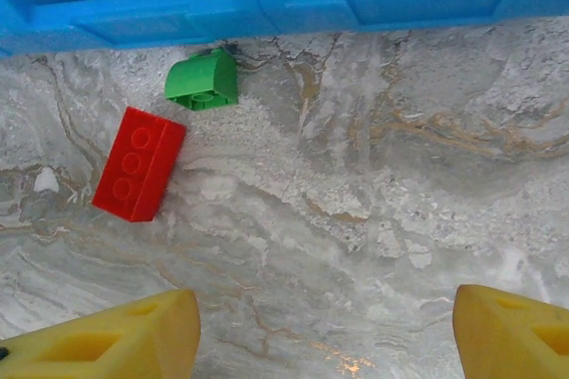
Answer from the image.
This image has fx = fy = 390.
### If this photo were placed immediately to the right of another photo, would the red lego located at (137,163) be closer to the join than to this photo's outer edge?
Yes

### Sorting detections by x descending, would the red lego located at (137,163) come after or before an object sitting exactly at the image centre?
After

